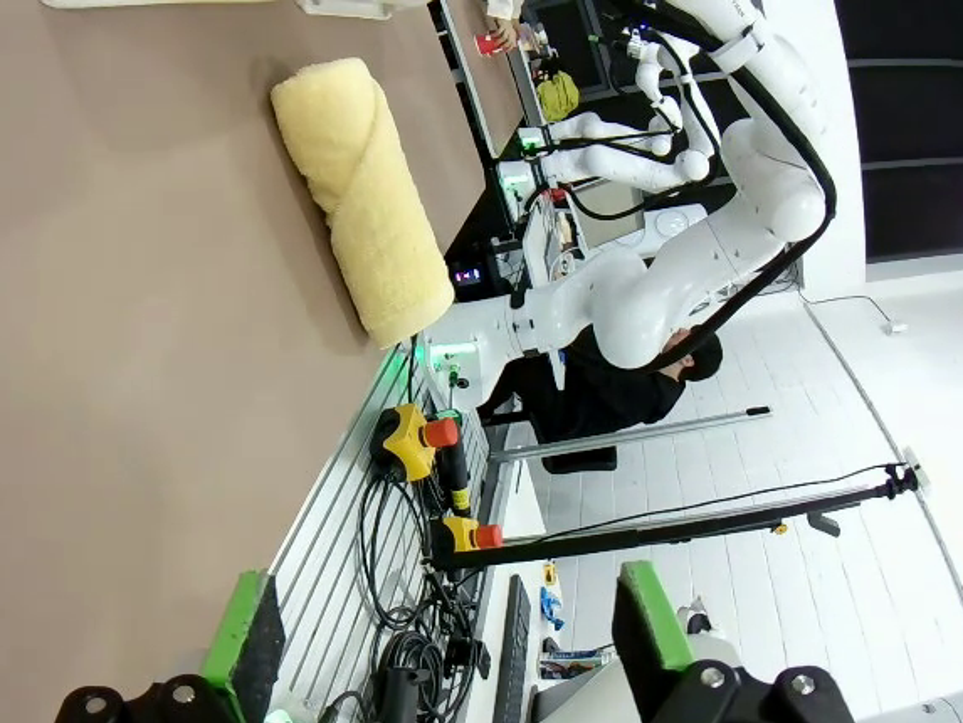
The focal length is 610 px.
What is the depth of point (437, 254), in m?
0.463
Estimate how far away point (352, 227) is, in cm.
42.5
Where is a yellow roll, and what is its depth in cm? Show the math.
Pixel: (360, 192)
Edge pixels: (325, 216), (412, 179)
Apparent span = √((412 − 325)² + (216 − 179)²) = 95 px
Real span ≈ 7.0 cm
Depth = focal length × real span ÷ apparent span = 610 × 7.0 ÷ 95 = 44.9 cm
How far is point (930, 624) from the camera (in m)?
1.617
